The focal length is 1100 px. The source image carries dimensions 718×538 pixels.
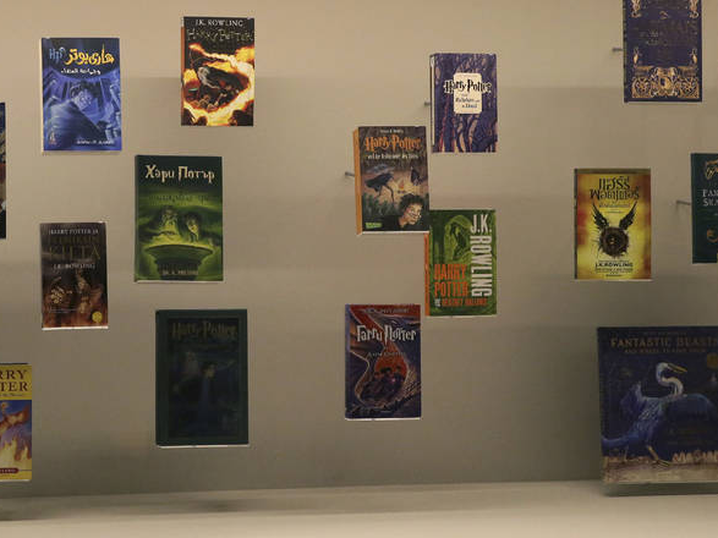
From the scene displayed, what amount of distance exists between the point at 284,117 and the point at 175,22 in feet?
1.29

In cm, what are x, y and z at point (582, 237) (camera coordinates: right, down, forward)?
(61, -9, 307)

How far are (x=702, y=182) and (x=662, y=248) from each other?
21cm

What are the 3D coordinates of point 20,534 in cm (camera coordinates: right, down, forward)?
(-84, 66, 270)

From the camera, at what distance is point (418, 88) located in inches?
120

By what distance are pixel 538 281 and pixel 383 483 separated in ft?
2.37

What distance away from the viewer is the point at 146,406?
117 inches

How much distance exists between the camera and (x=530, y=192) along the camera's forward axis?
3164mm

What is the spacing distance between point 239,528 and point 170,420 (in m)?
0.35

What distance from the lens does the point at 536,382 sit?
3.23 metres

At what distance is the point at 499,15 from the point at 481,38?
0.09 m

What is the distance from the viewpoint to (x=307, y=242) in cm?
307

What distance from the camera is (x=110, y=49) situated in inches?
111

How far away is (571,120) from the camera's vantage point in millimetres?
3171

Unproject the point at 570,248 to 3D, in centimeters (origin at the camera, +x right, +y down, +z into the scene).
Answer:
(60, -6, 317)

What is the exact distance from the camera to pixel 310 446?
10.1ft

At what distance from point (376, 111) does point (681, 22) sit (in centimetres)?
86

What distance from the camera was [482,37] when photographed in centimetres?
311
